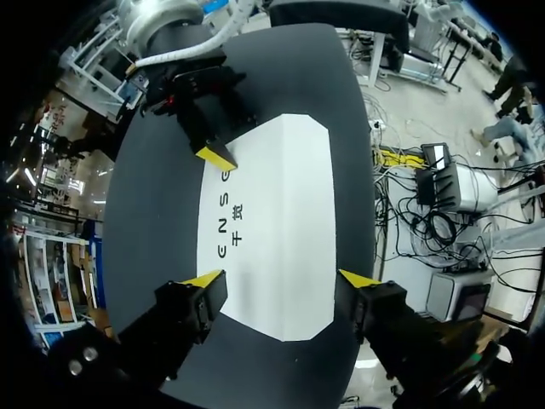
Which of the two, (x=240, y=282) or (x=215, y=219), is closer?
(x=240, y=282)

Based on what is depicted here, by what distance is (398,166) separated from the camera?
829 millimetres

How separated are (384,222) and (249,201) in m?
0.876

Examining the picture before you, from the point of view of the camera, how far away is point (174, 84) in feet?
0.355

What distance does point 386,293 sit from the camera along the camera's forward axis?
6.6 cm

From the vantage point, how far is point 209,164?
21.6 centimetres

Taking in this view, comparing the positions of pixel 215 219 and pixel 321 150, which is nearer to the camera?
pixel 321 150

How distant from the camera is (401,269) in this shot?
0.735 metres

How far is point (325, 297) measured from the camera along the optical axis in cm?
12.4

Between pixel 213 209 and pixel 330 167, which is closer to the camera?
pixel 330 167

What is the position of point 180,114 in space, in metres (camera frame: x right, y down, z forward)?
(-0.095, -0.091, 0.133)

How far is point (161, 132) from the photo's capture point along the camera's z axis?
340mm

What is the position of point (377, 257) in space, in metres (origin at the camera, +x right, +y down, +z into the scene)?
(0.512, 0.246, 0.824)

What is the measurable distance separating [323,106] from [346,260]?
0.237 metres

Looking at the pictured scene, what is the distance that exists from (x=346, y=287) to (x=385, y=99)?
1453 millimetres

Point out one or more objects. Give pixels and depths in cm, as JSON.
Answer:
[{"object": "box", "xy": [272, 231], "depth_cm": 13.5}]

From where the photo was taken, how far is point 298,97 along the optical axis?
26.5 cm

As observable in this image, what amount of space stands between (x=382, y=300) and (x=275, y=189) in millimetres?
107
